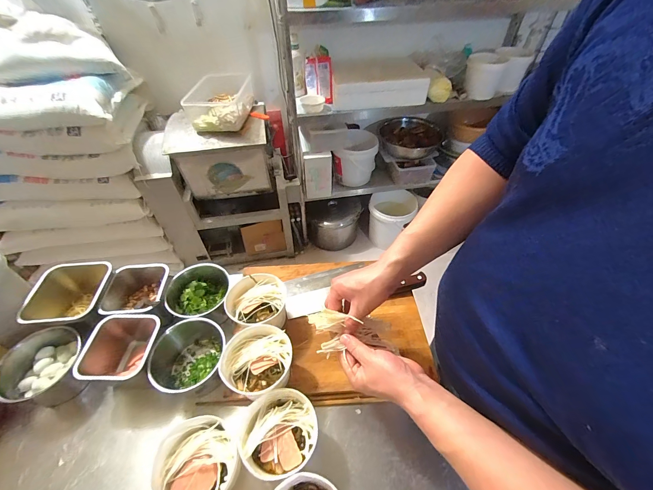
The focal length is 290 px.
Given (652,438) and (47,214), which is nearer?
(652,438)

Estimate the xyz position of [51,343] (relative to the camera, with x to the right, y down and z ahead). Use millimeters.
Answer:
(-547, 195, 584)

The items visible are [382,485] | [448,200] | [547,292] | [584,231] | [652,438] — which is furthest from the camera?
[382,485]

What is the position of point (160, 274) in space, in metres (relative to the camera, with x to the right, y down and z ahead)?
(-0.376, 0.067, 0.663)

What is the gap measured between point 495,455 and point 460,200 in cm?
30.5

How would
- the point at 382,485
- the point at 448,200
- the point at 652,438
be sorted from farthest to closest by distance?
the point at 382,485 > the point at 448,200 > the point at 652,438

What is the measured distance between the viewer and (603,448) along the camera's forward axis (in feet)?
0.593

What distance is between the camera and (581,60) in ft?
0.697

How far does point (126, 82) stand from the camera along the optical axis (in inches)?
50.73

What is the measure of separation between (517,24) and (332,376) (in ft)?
6.183

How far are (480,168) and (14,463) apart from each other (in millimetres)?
889

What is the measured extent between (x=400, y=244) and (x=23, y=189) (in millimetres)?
1604

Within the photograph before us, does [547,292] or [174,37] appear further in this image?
[174,37]

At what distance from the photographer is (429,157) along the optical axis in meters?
1.637

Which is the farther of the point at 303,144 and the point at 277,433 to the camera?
the point at 303,144

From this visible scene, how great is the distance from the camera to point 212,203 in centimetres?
153.2

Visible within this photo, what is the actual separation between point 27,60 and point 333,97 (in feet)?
3.560

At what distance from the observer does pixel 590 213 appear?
0.200m

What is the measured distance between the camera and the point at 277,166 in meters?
1.530

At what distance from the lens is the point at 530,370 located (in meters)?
0.235

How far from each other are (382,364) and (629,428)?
269 millimetres

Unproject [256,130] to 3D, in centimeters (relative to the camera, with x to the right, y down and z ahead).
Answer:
(-30.1, -49.0, 125.8)

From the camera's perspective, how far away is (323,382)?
1.803 feet
